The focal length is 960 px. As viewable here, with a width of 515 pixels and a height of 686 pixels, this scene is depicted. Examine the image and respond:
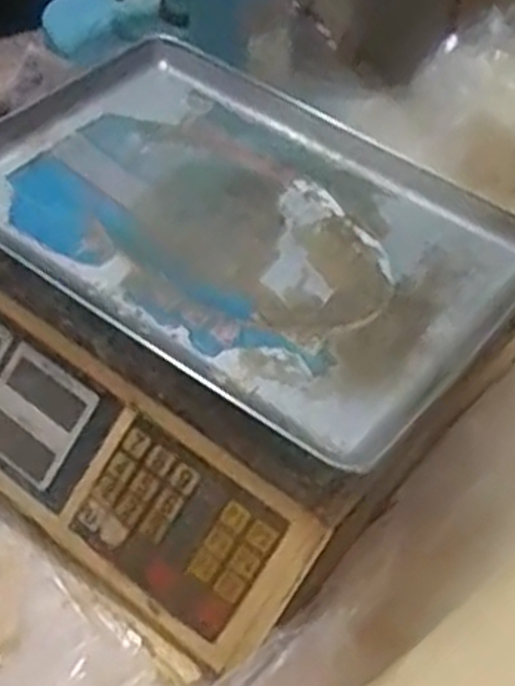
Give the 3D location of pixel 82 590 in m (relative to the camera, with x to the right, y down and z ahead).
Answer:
(-0.098, 0.138, 0.524)

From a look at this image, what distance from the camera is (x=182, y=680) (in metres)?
0.487

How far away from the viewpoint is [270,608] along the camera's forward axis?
481 mm

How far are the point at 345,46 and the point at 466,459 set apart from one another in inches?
24.19

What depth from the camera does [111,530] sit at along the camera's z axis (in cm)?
51.8

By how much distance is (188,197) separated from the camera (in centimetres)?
60.6

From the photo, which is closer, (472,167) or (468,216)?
(468,216)

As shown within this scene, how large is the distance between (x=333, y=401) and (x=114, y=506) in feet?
0.437

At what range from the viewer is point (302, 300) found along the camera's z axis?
21.93 inches

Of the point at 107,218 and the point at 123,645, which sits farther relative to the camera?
the point at 107,218

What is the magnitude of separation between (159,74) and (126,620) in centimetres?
38.8

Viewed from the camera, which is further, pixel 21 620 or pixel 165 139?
pixel 165 139

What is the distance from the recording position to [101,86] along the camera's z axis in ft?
2.213

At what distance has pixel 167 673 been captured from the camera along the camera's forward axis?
0.491 m

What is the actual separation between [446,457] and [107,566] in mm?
204

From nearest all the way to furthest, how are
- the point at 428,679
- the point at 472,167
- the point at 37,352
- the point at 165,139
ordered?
the point at 428,679 → the point at 37,352 → the point at 165,139 → the point at 472,167

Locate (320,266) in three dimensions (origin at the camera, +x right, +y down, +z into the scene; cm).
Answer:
(3.8, -4.5, 57.9)

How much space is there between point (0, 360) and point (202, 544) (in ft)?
0.557

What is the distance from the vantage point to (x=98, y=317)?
54.1 cm

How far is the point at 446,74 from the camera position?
30.03 inches

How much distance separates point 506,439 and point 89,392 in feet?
0.829

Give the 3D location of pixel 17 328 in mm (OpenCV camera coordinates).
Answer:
(-142, -8, 568)

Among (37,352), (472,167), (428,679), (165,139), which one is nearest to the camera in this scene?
(428,679)
